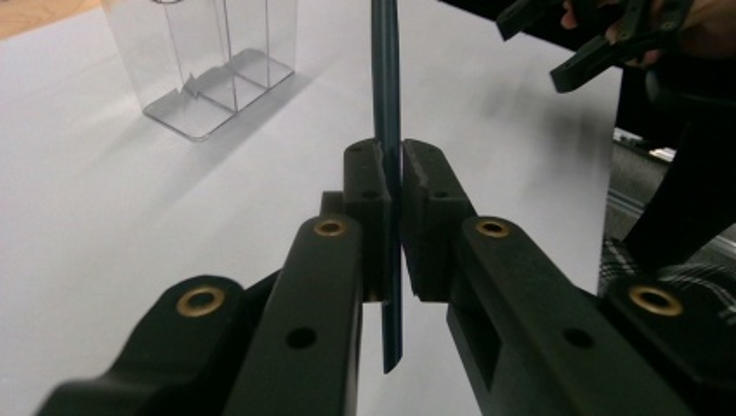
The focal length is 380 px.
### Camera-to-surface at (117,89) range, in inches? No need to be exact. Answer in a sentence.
I'd estimate 12 in.

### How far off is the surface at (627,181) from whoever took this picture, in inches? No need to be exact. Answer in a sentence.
I'd say 55 in.

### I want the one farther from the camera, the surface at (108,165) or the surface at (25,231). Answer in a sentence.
The surface at (108,165) is the farther one.

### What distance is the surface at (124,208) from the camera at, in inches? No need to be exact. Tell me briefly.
Somewhere near 9 in.

